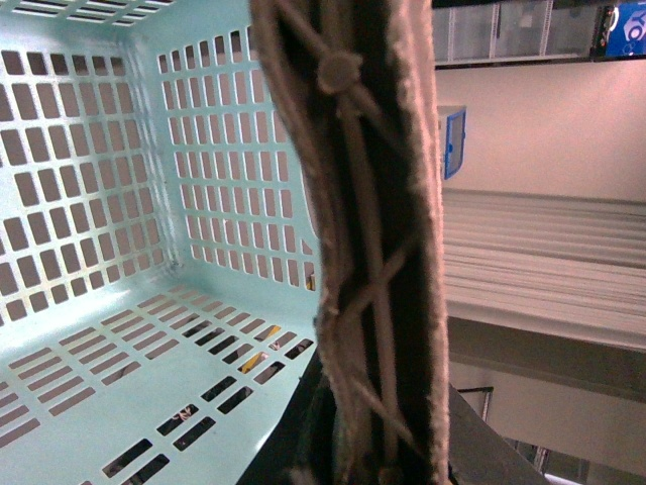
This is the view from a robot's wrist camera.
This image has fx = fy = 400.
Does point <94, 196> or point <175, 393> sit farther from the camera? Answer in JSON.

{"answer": "point <94, 196>"}

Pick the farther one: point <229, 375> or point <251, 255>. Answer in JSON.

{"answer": "point <251, 255>"}

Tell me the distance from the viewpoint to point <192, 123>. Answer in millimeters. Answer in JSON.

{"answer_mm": 317}

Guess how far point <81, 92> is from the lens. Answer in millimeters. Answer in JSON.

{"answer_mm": 287}

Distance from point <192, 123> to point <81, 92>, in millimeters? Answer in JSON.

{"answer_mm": 78}

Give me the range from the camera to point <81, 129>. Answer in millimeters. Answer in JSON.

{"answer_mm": 291}

